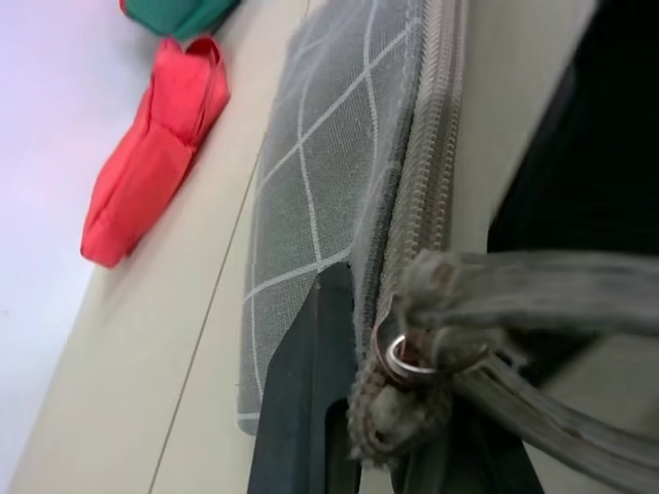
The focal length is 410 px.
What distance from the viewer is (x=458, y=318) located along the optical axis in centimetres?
6.2

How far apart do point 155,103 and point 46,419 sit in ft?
1.402

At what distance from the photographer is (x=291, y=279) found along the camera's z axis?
0.122 meters

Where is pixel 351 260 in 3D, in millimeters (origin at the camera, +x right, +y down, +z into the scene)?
(6, 2, 88)

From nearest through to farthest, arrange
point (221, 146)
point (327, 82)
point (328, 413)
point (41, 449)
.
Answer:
point (328, 413) → point (327, 82) → point (221, 146) → point (41, 449)

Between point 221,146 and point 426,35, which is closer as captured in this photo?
point 426,35

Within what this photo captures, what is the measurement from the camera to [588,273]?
62mm

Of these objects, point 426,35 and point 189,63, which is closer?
point 426,35

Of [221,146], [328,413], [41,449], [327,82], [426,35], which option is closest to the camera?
[328,413]

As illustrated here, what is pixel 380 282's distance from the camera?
7.4 cm

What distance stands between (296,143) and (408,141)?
61 millimetres

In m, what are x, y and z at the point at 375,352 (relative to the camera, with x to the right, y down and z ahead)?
(0.008, 0.016, 0.062)

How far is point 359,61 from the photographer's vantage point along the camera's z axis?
122mm

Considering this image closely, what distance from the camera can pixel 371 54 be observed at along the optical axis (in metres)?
0.118

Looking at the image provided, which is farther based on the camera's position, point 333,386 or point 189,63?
point 189,63

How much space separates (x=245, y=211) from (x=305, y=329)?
0.712ft

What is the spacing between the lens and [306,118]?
0.137 m

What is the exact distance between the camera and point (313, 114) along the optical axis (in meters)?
0.134

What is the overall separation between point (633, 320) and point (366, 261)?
4.3cm

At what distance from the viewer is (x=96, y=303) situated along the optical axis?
0.528 metres

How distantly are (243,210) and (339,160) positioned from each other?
0.560 feet

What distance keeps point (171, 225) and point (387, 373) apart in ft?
1.244

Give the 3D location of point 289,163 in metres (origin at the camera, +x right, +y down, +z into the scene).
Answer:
(-0.012, -0.030, 0.137)
